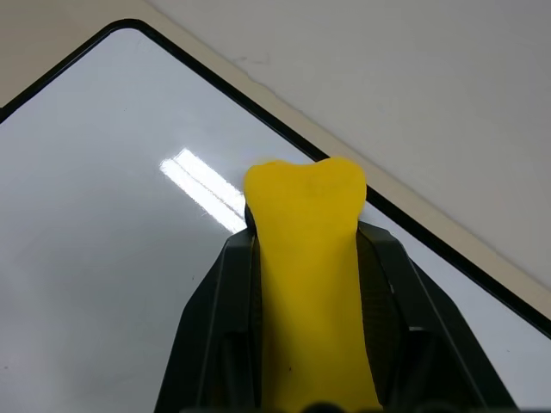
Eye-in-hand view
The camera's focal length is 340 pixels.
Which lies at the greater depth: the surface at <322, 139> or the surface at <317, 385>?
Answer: The surface at <322, 139>.
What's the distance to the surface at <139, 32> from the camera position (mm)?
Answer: 132 mm.
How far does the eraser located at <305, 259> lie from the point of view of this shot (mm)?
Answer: 90 mm.
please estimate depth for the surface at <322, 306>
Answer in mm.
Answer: 87 mm.
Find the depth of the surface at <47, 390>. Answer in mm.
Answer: 99 mm.
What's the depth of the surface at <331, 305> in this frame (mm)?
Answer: 87 mm.
